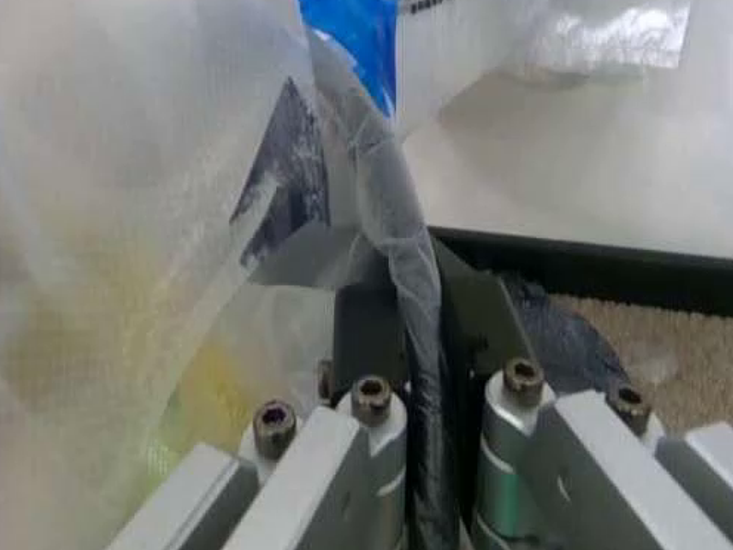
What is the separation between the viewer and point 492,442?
0.084 m

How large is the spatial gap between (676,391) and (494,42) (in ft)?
0.932

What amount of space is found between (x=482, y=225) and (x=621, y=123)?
0.465ft

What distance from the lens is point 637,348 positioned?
453 mm

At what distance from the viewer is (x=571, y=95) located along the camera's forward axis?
39.7 centimetres

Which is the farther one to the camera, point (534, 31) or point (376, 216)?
point (534, 31)

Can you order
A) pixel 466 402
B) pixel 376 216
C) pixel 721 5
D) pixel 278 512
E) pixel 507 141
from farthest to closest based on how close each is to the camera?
pixel 507 141 → pixel 721 5 → pixel 376 216 → pixel 466 402 → pixel 278 512

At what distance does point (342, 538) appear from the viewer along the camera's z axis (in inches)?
2.82

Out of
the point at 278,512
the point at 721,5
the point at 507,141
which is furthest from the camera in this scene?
the point at 507,141

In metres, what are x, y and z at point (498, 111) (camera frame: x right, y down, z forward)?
(0.117, -0.108, 0.423)

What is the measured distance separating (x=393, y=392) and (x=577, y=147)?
0.394m

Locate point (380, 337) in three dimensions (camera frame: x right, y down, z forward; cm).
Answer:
(0.3, 0.9, 9.5)

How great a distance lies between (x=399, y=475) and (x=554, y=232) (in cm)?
43.2

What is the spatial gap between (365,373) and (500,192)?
40.5 centimetres

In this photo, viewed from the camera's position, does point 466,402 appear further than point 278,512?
Yes

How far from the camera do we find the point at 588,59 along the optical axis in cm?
35.5

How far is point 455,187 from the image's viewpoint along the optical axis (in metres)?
0.473

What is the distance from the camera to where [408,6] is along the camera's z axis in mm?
270

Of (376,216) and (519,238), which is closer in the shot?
(376,216)

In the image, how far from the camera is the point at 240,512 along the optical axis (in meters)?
0.072

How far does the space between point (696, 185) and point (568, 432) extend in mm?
430

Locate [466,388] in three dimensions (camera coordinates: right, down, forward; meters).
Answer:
(0.018, 0.016, 0.089)

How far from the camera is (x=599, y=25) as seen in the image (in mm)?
341
